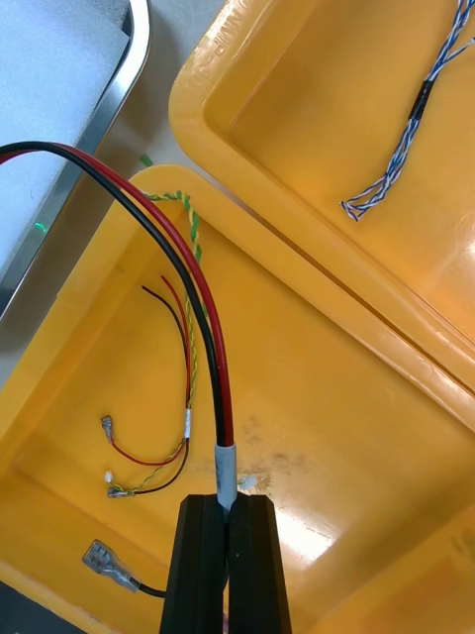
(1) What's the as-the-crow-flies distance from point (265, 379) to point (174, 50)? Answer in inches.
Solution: 8.3 inches
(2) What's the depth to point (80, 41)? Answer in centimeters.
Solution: 22.1 centimeters
